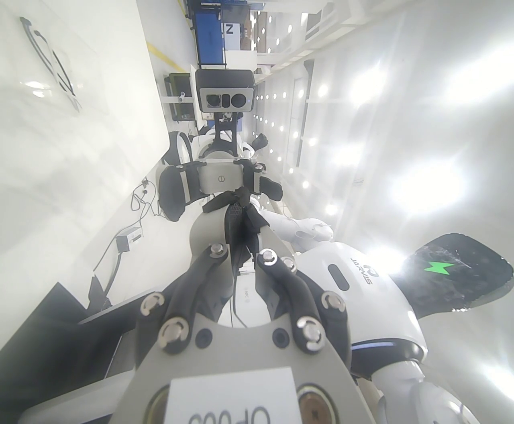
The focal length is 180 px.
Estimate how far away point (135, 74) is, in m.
0.501
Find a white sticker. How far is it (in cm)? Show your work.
Location: (263, 396)
Opposite edges: (169, 395), (296, 395)
Span in the image = 296 − 169 = 127 px
Physical span ≈ 3.4 cm
Distance = focal length × physical span ÷ span in the image = 180 × 3.4 ÷ 127 = 4.8 cm
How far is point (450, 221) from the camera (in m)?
3.000
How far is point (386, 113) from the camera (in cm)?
370.6
